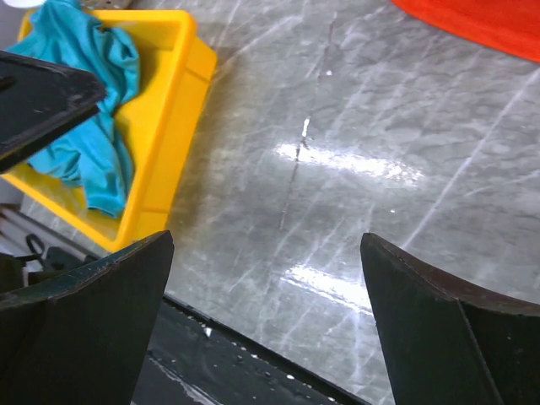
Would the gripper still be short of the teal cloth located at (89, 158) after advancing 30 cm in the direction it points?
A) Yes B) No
B
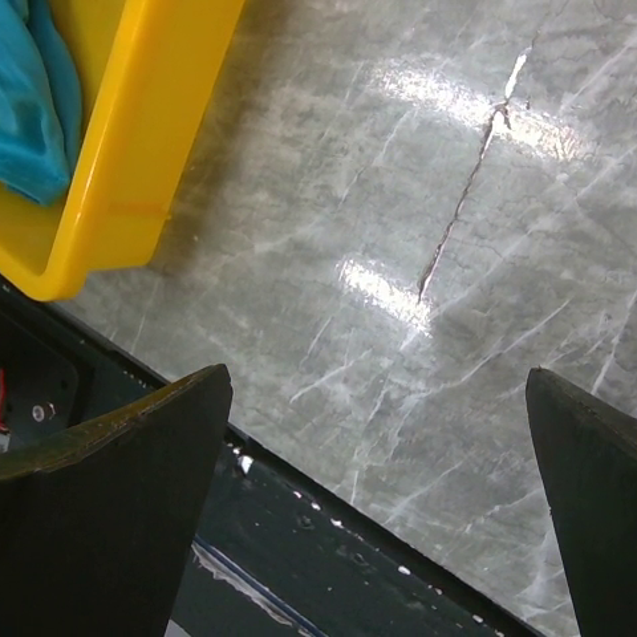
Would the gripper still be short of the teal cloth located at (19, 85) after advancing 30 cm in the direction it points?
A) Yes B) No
B
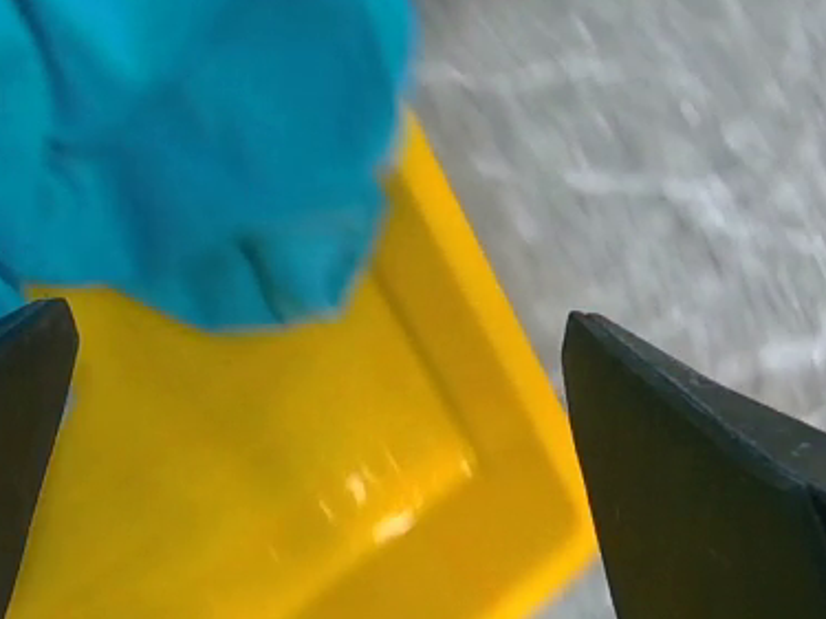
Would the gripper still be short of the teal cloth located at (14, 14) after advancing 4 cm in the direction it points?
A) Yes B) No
A
